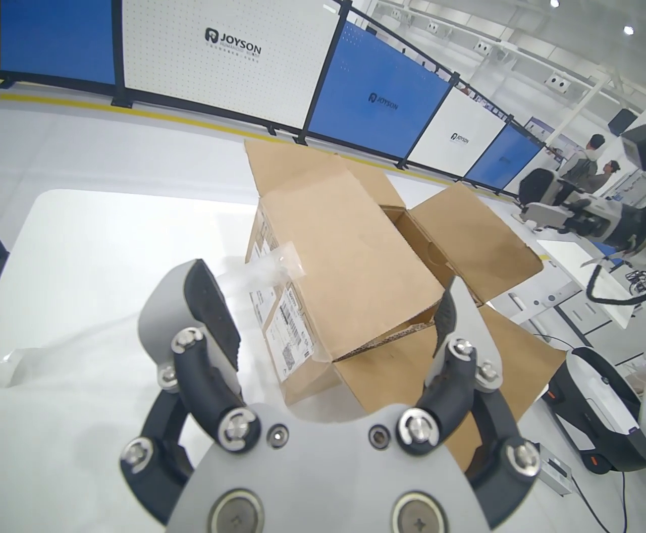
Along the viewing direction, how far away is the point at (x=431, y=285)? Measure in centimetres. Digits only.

21.5

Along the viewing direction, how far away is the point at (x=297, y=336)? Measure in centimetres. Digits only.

26.2

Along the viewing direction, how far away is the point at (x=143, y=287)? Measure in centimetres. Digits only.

34.4

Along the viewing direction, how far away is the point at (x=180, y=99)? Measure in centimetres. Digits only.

179.9

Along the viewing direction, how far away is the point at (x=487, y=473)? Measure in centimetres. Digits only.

6.1

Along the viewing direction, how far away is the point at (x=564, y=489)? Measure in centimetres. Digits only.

103.3

